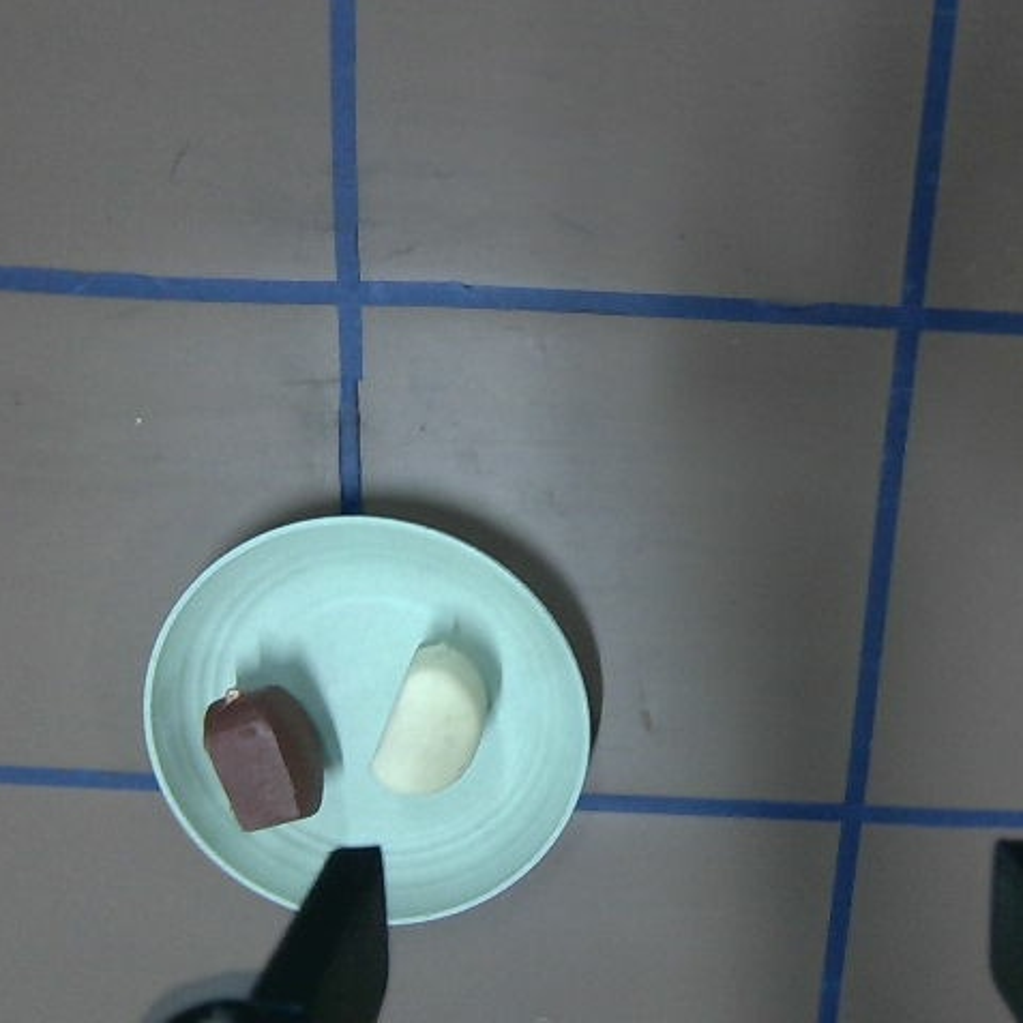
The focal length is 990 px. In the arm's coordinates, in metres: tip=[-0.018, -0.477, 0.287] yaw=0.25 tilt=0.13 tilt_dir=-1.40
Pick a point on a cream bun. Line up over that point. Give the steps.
Cream bun: pixel (432, 717)
Spot straight below the gripper: (637, 488)
Error right in the image ≈ -0.089 m
Error up in the image ≈ -0.091 m
Image right, in the arm's axes = (cos(yaw), sin(yaw)) = (cos(0.25), sin(0.25)) = (0.969, 0.247)
Image up, in the arm's axes = (-sin(yaw), cos(yaw)) = (-0.247, 0.969)
Move = error right * image right + error up * image up = -0.089 * (0.969, 0.247) + (-0.091) * (-0.247, 0.969) = (-0.064, -0.110) m
Target = tip + move = (-0.018, -0.477) + (-0.064, -0.110) = (-0.082, -0.587) m
Distance to move = sqrt((-0.064)^2 + (-0.110)^2) = 0.127 m
Lined up before moving (within 0.02 m)? 0.127 >= 0.02, so no
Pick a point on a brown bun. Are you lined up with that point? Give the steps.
Brown bun: pixel (260, 760)
Spot straight below the gripper: (637, 488)
Error right in the image ≈ -0.164 m
Error up in the image ≈ -0.108 m
Image right, in the arm's axes = (cos(yaw), sin(yaw)) = (cos(0.25), sin(0.25)) = (0.969, 0.247)
Image up, in the arm's axes = (-sin(yaw), cos(yaw)) = (-0.247, 0.969)
Move = error right * image right + error up * image up = -0.164 * (0.969, 0.247) + (-0.108) * (-0.247, 0.969) = (-0.132, -0.145) m
Target = tip + move = (-0.018, -0.477) + (-0.132, -0.145) = (-0.150, -0.622) m
Distance to move = sqrt((-0.132)^2 + (-0.145)^2) = 0.196 m
Lined up (within 0.02 m)? 0.196 >= 0.02, so no
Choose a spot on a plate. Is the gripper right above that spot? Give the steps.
Plate: pixel (342, 603)
Spot straight below the gripper: (637, 488)
Error right in the image ≈ -0.135 m
Error up in the image ≈ -0.051 m
Image right, in the arm's axes = (cos(yaw), sin(yaw)) = (cos(0.25), sin(0.25)) = (0.969, 0.247)
Image up, in the arm's axes = (-sin(yaw), cos(yaw)) = (-0.247, 0.969)
Move = error right * image right + error up * image up = -0.135 * (0.969, 0.247) + (-0.051) * (-0.247, 0.969) = (-0.118, -0.083) m
Target = tip + move = (-0.018, -0.477) + (-0.118, -0.083) = (-0.136, -0.560) m
Distance to move = sqrt((-0.118)^2 + (-0.083)^2) = 0.144 m
Lined up (within 0.02 m)? 0.144 >= 0.02, so no
